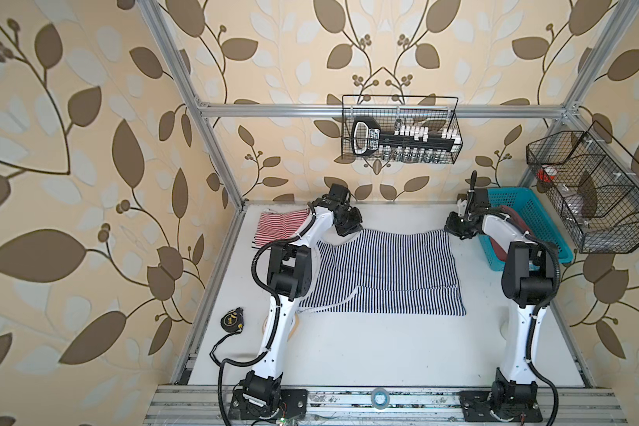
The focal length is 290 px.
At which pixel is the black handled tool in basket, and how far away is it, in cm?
(368, 139), 85.3 cm
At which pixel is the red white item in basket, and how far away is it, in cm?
(551, 171), 88.5 cm
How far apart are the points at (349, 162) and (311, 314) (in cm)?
57.9
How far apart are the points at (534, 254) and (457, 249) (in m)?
0.447
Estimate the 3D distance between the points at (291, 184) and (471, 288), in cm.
79.8
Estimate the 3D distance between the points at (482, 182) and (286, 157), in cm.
79.3
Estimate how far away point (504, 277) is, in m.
0.646
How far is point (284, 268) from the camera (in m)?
0.688
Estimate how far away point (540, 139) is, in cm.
85.0
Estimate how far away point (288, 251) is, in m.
0.689
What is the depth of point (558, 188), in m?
0.836
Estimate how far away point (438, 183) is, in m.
1.192
